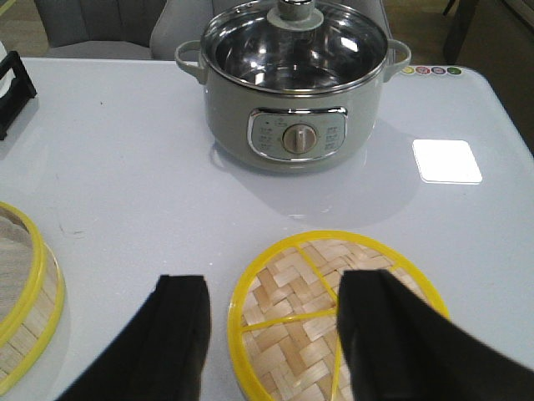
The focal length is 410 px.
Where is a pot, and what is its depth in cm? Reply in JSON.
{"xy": [312, 93], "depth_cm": 45.9}
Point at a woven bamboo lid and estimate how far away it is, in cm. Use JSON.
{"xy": [286, 354], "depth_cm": 37.8}
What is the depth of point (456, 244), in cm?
49.5
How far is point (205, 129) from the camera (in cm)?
63.6
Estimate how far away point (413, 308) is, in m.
0.09
